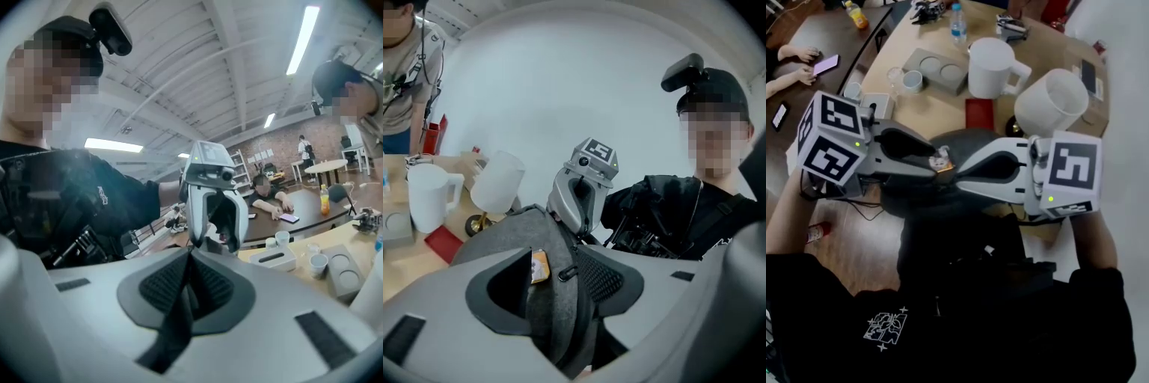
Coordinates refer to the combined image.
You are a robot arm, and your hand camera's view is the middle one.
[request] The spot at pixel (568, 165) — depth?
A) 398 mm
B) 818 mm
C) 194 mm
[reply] C)
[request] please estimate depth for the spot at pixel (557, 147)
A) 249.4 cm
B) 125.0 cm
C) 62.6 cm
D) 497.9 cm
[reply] C)
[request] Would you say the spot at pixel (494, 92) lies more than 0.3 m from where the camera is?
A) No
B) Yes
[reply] B)
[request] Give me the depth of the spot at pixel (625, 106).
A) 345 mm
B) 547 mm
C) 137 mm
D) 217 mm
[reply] B)
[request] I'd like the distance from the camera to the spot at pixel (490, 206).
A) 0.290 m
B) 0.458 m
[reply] A)
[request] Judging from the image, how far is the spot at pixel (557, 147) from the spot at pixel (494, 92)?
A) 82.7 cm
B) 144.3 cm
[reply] A)
